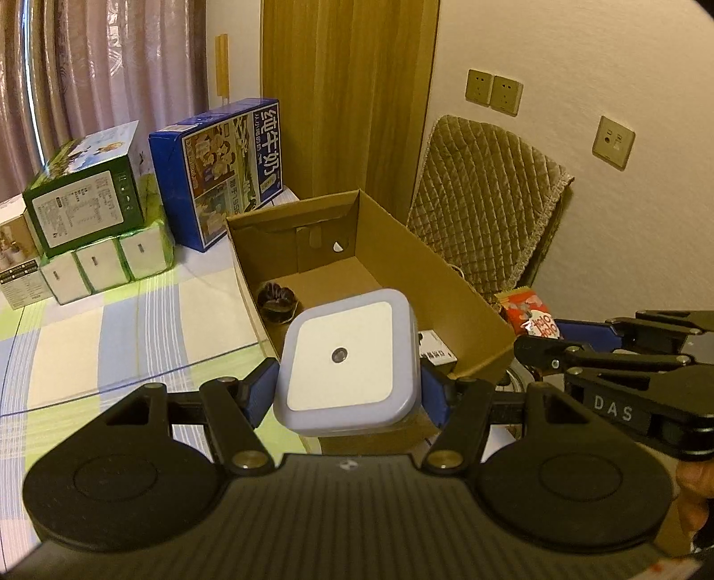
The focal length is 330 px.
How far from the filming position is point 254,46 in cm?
60.2

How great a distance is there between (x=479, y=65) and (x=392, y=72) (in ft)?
0.78

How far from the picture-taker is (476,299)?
0.34 metres

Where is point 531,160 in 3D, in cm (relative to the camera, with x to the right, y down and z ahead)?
(40.3, -26.9, 62.2)

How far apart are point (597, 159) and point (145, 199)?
908 millimetres

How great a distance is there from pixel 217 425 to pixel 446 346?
374 millimetres

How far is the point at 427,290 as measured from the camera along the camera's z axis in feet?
1.38

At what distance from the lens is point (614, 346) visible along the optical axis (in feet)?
0.49

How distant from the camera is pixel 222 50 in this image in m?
0.80

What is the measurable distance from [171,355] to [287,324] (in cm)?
17.3

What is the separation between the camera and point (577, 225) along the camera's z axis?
2.055 ft

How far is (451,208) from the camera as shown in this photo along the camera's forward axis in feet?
2.83

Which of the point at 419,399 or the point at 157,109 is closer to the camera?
the point at 419,399

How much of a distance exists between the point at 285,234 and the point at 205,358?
21.4 centimetres

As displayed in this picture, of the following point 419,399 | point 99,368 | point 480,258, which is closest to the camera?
point 419,399

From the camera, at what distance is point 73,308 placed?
1.451 feet

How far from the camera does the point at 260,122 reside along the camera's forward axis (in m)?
0.60

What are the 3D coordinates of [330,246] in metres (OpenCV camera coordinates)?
(-0.030, -0.059, 0.548)

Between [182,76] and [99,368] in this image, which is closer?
[99,368]

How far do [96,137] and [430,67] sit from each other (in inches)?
34.64

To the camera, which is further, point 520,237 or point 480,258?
point 480,258

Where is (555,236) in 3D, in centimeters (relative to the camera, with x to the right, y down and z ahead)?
(49.8, -11.2, 68.8)

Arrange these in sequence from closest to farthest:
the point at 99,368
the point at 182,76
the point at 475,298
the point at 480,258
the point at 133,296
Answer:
1. the point at 475,298
2. the point at 99,368
3. the point at 133,296
4. the point at 480,258
5. the point at 182,76
